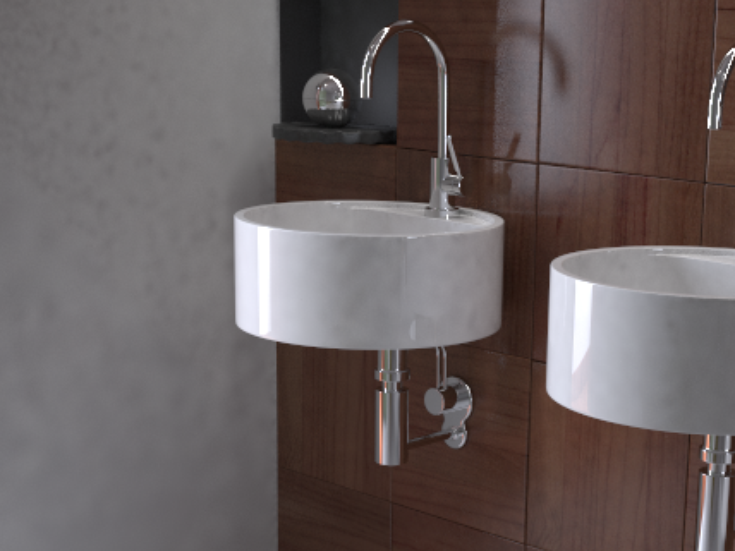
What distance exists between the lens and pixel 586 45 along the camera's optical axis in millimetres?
2314

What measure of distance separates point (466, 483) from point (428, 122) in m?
0.61

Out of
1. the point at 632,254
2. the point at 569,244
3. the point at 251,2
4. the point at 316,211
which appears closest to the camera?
the point at 632,254

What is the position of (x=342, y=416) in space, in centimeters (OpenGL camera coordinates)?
(-5, -26, -281)

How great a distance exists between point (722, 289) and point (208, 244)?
1043mm

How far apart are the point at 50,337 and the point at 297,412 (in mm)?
521

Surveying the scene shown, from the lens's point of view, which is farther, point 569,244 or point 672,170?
point 569,244

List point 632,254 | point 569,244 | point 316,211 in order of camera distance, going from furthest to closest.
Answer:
1. point 316,211
2. point 569,244
3. point 632,254

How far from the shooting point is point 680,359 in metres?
1.77

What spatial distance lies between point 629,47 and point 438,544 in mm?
946

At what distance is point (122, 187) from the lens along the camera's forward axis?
2.64 meters

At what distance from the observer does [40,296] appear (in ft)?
8.40

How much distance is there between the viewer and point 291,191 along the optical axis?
2.84 metres

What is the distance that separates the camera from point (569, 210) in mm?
2370

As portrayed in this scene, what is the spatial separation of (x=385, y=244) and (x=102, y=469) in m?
0.78

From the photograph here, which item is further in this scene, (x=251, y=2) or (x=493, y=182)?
(x=251, y=2)

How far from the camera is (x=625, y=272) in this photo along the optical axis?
2.12m

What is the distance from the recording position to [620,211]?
2298mm

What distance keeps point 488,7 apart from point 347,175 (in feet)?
1.43

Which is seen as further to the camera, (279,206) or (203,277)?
(203,277)

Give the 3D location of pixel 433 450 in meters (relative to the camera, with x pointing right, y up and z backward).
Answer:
(0.11, -0.30, -2.64)

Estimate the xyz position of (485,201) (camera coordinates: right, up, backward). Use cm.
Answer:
(19, 12, -250)

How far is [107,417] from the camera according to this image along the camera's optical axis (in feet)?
8.78
